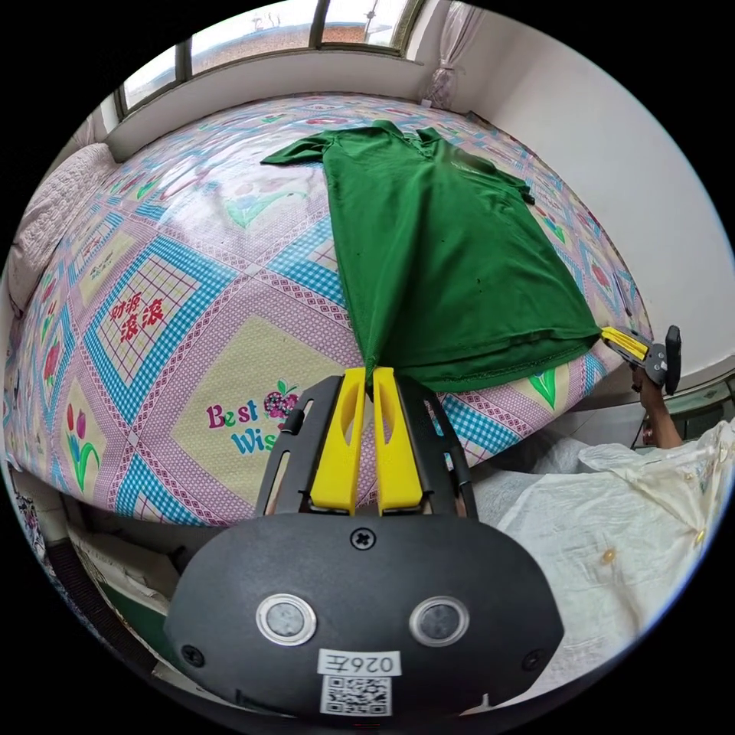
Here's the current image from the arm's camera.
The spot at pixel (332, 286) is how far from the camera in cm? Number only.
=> 21.4
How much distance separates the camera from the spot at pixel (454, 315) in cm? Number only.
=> 22.0
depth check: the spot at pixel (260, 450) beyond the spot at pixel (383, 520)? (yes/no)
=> yes
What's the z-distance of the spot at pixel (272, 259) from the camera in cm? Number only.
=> 21.4
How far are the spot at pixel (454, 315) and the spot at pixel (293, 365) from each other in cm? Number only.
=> 17.5
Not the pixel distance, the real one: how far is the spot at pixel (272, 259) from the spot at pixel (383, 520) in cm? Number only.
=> 26.6
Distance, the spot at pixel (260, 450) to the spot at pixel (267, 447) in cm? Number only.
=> 0.7
